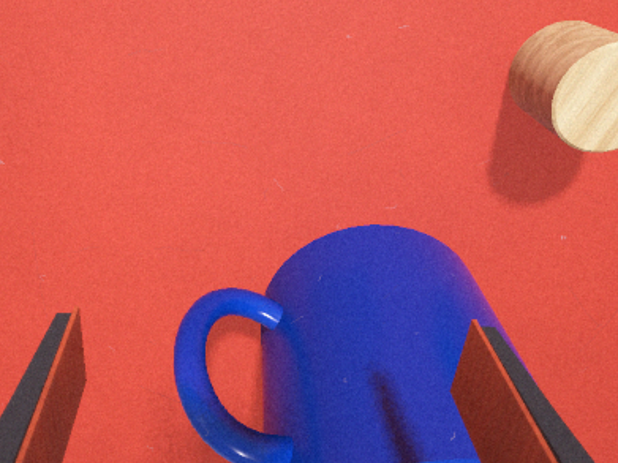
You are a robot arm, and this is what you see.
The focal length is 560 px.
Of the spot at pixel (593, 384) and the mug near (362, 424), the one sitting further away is the spot at pixel (593, 384).
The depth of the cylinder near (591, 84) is 6.7 inches.
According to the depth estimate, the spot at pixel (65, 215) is 8.4 inches from the camera.
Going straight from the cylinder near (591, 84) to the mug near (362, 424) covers 4.5 inches.
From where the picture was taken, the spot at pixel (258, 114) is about 7.8 inches away.
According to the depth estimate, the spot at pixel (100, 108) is 7.6 inches from the camera.
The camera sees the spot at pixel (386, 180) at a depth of 8.6 inches.
